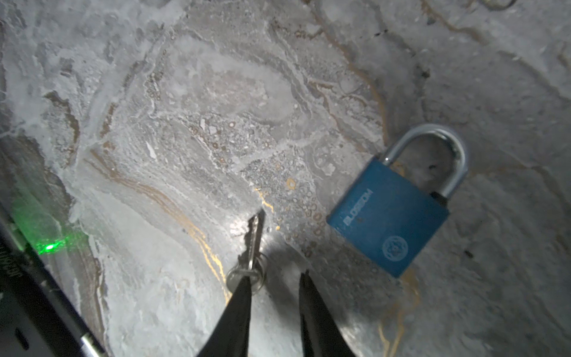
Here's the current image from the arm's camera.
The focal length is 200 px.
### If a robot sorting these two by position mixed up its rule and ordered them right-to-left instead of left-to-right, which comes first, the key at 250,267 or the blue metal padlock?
The blue metal padlock.

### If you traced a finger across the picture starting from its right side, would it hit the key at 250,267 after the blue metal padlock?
Yes.

